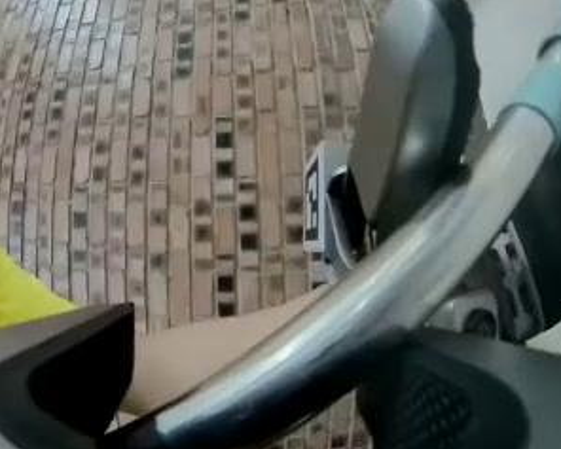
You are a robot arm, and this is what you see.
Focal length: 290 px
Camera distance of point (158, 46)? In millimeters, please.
about 710 mm
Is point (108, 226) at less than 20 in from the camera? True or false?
false
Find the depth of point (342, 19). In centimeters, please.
about 76.0 cm
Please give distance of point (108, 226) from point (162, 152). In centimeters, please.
about 25.4 cm
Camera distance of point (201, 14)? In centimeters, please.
about 72.1 cm
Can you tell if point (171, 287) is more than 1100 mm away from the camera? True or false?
false
